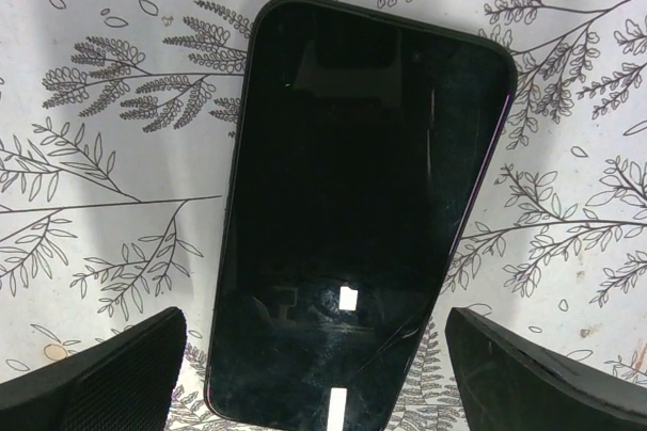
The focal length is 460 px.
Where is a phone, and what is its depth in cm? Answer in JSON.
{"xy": [379, 91], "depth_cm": 12.5}
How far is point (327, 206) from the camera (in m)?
0.141
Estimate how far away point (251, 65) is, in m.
0.124
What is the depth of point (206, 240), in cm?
15.3
